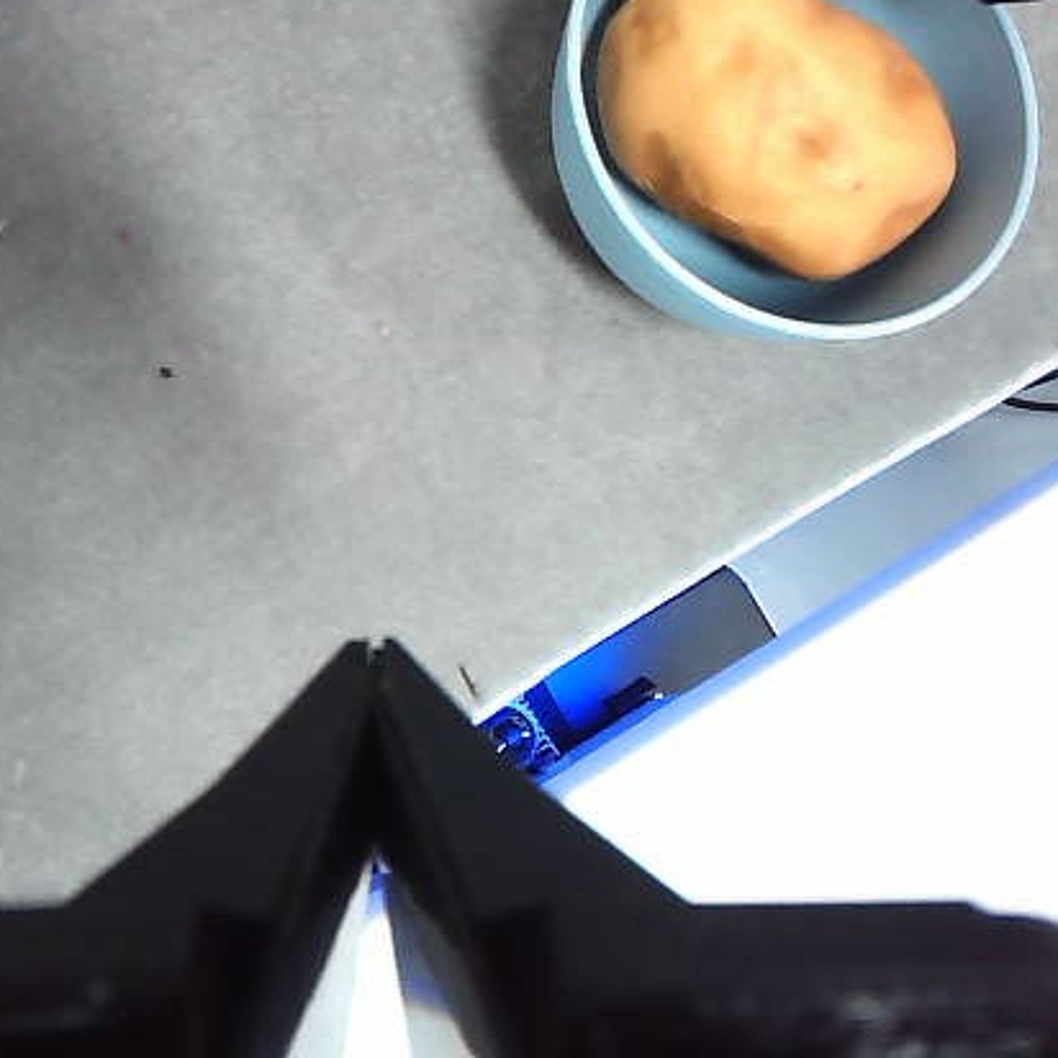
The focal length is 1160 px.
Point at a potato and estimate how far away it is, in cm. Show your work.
Position in the image: (766, 109)
Edges: (612, 23), (933, 212)
Span in the image = sqrt((933 - 612)^2 + (212 - 23)^2) = 373 px
Actual span ≈ 8.7 cm
Distance = focal length * actual span / span in the image = 1160 * 8.7 / 373 = 27.1 cm
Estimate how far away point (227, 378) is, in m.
0.288
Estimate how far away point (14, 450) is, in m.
0.276
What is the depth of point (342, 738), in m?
0.105
